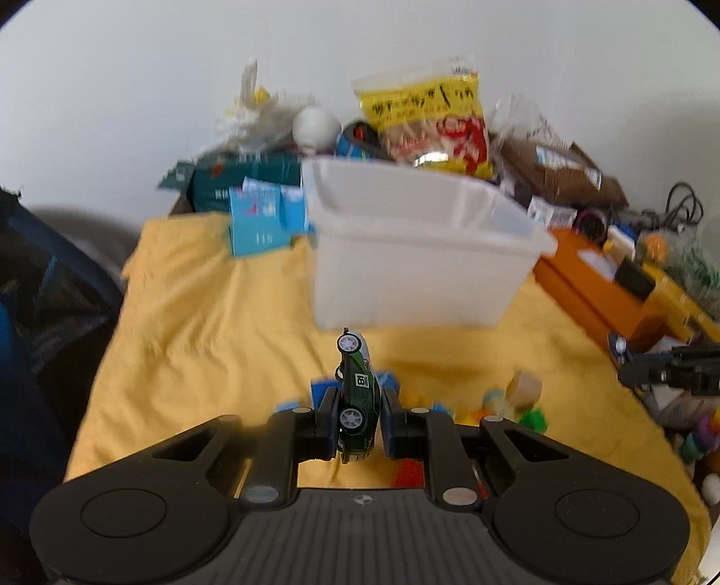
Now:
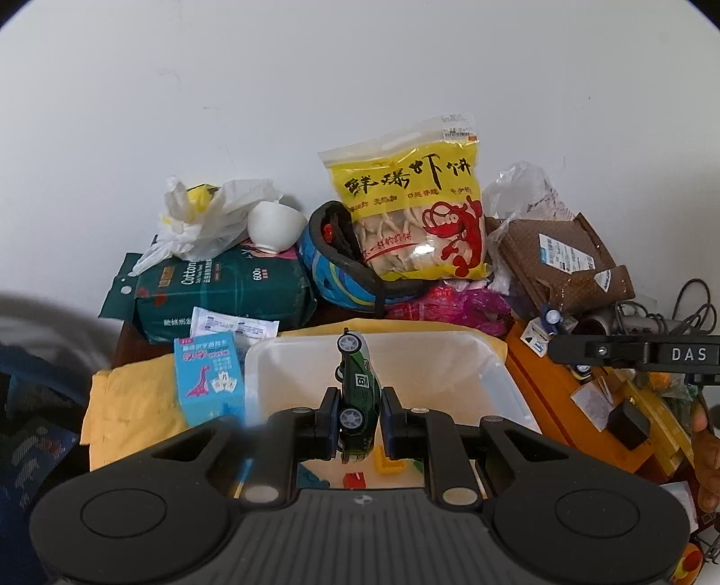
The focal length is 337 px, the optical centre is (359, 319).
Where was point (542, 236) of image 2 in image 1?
[539, 147]
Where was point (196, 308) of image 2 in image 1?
[247, 178]
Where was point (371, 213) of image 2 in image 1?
[394, 124]
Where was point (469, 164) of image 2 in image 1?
[472, 92]
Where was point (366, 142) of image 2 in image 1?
[389, 75]
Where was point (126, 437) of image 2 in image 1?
[173, 253]
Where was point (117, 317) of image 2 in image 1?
[174, 188]
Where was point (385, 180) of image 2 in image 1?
[405, 102]
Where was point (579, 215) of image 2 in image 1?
[573, 144]
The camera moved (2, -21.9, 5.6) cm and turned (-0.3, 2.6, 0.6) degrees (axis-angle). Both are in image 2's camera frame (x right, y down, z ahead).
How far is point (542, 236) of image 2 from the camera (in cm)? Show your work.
Match in image 1: (539, 147)
Lens distortion: too large to triangulate
Depth ≈ 52.7 cm
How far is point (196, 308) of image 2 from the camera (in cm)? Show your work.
Match in image 1: (247, 178)
Lens distortion: too large to triangulate
Depth ≈ 44.2 cm
